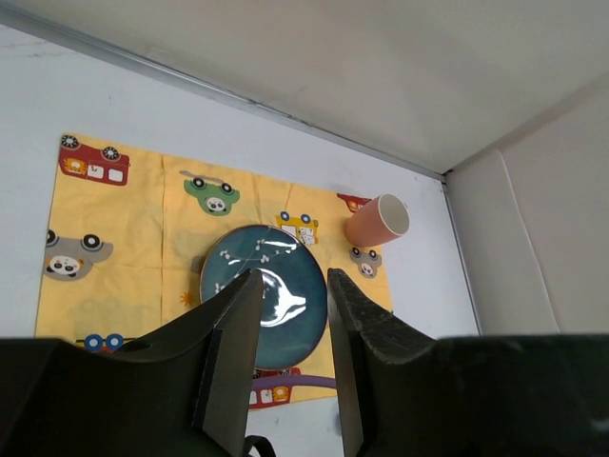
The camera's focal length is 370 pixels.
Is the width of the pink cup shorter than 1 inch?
no
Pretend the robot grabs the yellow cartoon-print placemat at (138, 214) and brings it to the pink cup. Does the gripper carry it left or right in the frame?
right
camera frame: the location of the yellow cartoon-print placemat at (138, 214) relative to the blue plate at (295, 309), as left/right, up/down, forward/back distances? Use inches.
left 8.1 / up 5.6 / back 3.1
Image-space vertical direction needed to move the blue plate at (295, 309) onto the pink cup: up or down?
up
